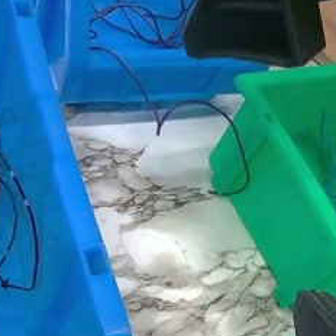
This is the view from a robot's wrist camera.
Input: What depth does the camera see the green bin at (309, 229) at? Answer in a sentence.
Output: Looking through the camera, the green bin at (309, 229) is about 13.1 inches away.
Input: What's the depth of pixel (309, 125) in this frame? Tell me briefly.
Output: Pixel (309, 125) sits 17.3 inches from the camera.
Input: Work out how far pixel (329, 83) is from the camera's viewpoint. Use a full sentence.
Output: The distance from the camera to pixel (329, 83) comes out to 15.8 inches.
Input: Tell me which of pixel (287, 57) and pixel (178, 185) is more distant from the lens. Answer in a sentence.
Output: In terms of distance to the camera, between pixel (287, 57) and pixel (178, 185) the larger belongs to pixel (178, 185).
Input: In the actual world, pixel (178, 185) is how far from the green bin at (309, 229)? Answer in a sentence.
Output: The actual distance between pixel (178, 185) and the green bin at (309, 229) is close to 3.9 inches.
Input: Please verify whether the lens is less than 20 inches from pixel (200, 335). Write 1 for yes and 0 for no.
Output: 1
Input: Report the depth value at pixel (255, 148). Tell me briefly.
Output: The camera depth at pixel (255, 148) is 14.0 inches.
